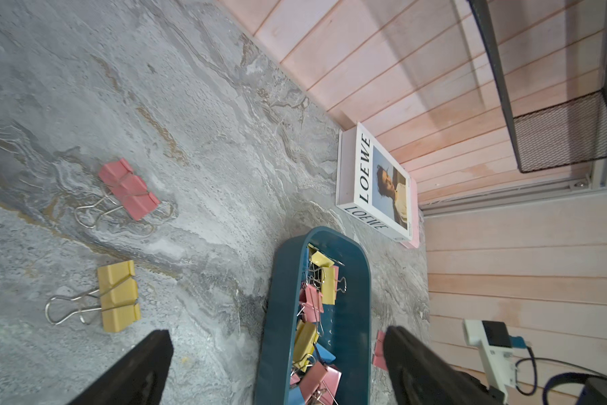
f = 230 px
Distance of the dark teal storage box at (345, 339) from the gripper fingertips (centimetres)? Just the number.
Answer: 30.1
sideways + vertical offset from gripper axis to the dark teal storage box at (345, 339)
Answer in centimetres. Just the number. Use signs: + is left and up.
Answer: -10.3, -23.4
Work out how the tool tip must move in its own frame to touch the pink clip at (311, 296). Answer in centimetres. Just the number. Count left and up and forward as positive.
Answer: -4.7, -15.6, 16.6
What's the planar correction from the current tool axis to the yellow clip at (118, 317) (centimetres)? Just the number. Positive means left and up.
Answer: 12.7, -6.7
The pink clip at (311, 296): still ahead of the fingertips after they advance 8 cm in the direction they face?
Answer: yes
